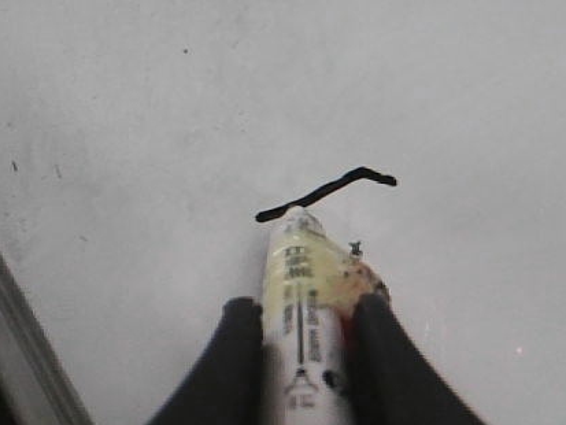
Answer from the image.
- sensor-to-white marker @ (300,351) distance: 9.8cm.
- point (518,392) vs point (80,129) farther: Point (80,129).
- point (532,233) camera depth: 18.4cm.
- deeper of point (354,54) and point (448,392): Point (354,54).
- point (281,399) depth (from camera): 9.1cm.
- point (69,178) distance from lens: 23.5cm.
